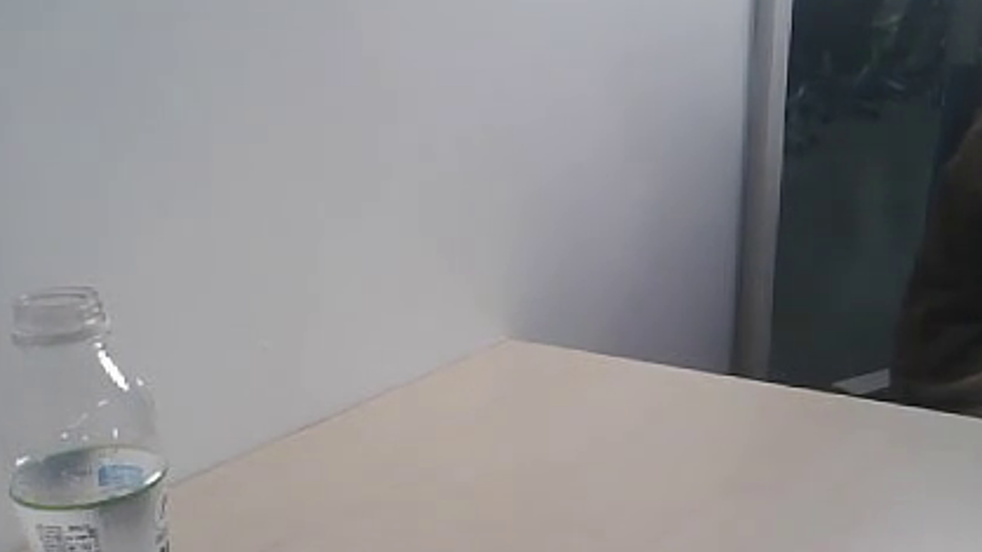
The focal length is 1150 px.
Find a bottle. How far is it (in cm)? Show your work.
Pixel: (78, 431)
Opposite edges: (26, 536), (165, 515)
Apparent size = √((165 - 26)² + (536 - 515)²) = 141 px
Physical size ≈ 6.0 cm
Depth = focal length × physical size / apparent size = 1150 × 6.0 / 141 = 48.9 cm
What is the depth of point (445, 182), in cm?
105.0
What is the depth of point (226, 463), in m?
0.909
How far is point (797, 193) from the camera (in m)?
1.615
